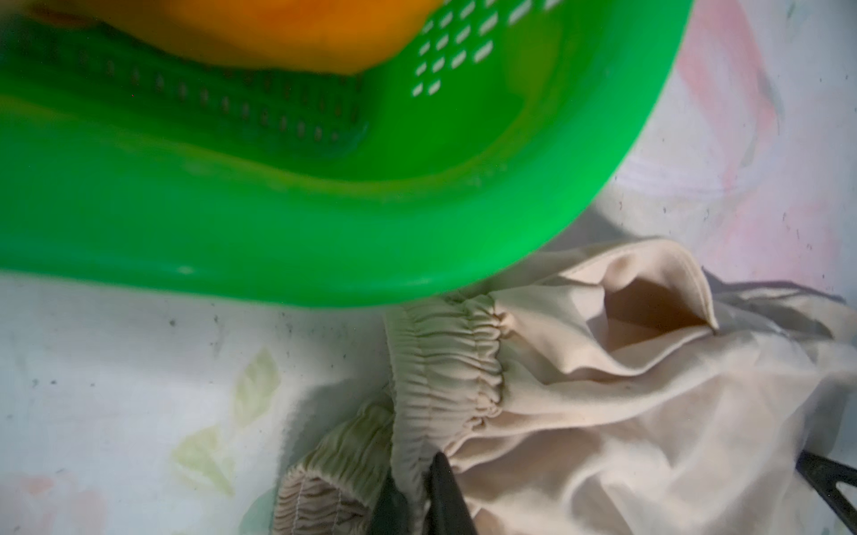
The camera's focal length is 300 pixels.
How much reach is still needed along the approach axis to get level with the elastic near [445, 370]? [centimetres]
About 2 centimetres.
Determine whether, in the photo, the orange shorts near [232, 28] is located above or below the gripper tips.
Above.
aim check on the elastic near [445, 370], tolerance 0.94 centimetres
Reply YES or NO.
NO.
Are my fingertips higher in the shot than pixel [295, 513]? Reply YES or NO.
YES.
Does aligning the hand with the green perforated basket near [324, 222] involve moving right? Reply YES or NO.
NO.
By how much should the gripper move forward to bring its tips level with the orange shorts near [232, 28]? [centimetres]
About 4 centimetres.
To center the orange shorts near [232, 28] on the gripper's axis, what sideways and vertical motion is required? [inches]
Left 2 inches, then up 4 inches.
